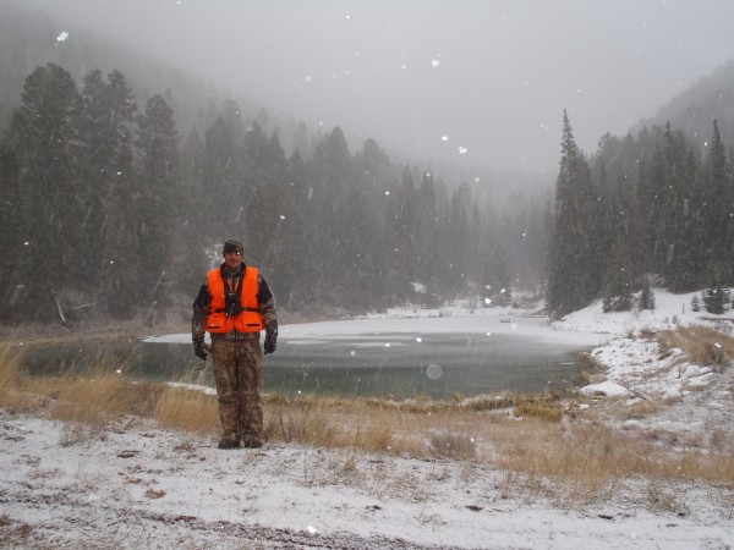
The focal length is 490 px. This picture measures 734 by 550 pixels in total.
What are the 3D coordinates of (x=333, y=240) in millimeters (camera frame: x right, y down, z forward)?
(-5084, -5269, 73625)

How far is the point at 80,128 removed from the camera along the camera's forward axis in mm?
43375

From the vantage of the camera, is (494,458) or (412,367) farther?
(412,367)

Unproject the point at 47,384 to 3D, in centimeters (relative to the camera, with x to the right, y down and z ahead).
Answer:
(-642, 220, 978)

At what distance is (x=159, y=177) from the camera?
155 feet

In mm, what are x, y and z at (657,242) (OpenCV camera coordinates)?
(31998, -3570, 53656)

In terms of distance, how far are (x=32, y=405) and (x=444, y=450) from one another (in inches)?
225

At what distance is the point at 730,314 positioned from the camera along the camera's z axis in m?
38.6

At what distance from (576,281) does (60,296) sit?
4841 centimetres

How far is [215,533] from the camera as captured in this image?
119 inches

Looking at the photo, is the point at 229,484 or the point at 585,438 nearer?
the point at 229,484

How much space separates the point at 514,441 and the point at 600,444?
1350 mm

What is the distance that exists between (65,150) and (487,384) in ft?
127

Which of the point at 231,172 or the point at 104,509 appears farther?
the point at 231,172

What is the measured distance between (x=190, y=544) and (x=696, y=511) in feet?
12.3

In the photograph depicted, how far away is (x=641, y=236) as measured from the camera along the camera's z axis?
175 feet

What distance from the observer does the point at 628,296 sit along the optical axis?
148ft

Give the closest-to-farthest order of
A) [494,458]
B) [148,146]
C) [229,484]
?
[229,484], [494,458], [148,146]

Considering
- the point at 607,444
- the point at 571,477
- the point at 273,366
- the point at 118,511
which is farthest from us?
the point at 273,366

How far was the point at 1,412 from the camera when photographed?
6234 millimetres

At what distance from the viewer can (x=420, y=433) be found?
786 centimetres

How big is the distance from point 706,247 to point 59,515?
59.0 m

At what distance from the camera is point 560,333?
135 ft
